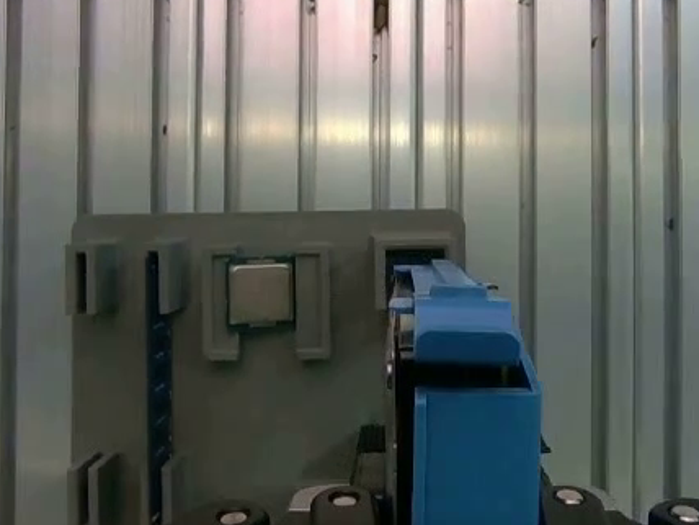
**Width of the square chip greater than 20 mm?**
yes

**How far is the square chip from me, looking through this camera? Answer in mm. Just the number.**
331

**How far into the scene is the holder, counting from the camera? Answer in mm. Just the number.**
338

